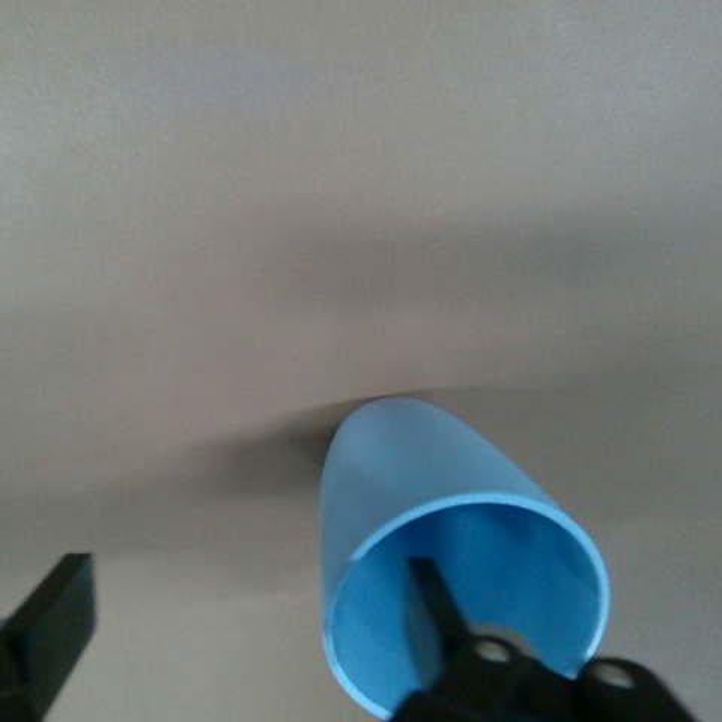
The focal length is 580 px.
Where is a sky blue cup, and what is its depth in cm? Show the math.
Pixel: (417, 485)
Endpoints: (321, 571), (568, 517)
Size in the image = √((568 − 321)² + (571 − 517)²) = 253 px
Actual size ≈ 6.6 cm
Depth = focal length × actual size ÷ size in the image = 580 × 6.6 ÷ 253 = 15.1 cm
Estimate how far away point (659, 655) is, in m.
0.30
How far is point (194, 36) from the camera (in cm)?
20.2
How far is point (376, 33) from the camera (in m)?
0.20
